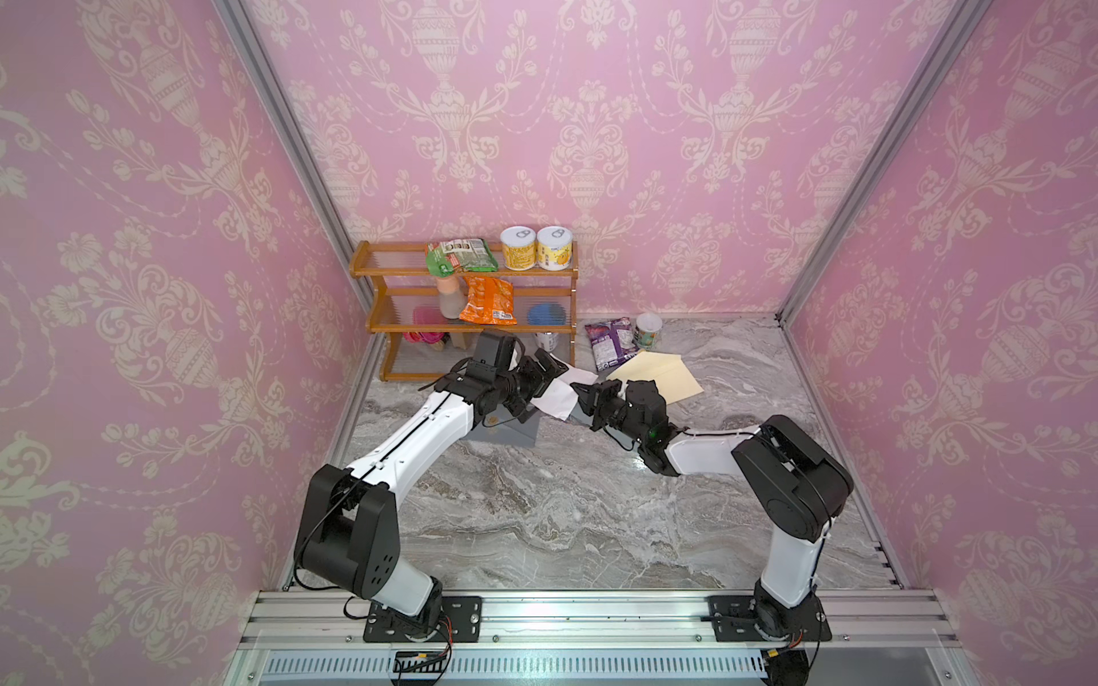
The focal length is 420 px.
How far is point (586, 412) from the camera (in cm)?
84.3
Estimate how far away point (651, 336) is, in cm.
112.2
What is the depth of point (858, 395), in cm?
97.6
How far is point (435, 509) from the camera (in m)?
0.89
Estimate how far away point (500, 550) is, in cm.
83.3
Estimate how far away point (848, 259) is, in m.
1.01
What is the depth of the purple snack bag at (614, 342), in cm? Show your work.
Real size ~ 12.4 cm
Edge pixels: (592, 348), (636, 337)
Size in pixels = sqrt((636 - 592)**2 + (348 - 337)**2) = 45 px
Depth = focal length * real size / size in pixels = 420 * 12.4 / 45 = 115.7 cm
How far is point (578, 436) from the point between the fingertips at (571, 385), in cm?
15.2
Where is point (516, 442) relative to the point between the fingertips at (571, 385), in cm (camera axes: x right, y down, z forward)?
-12.4, 13.6, 7.0
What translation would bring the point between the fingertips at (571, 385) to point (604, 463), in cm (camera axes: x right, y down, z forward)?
7.4, 17.9, 4.2
